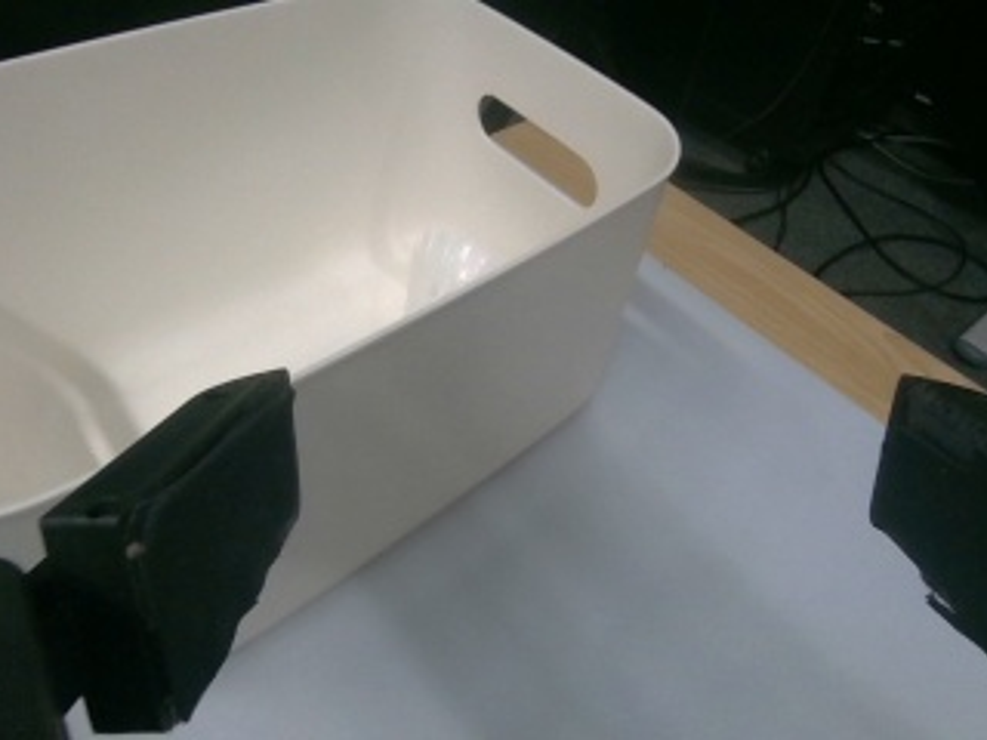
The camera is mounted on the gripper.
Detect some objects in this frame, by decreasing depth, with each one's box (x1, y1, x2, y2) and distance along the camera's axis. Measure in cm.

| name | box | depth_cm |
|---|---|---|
| black cable | [731, 170, 811, 253] | 154.5 |
| clear plastic object | [407, 231, 497, 311] | 38.9 |

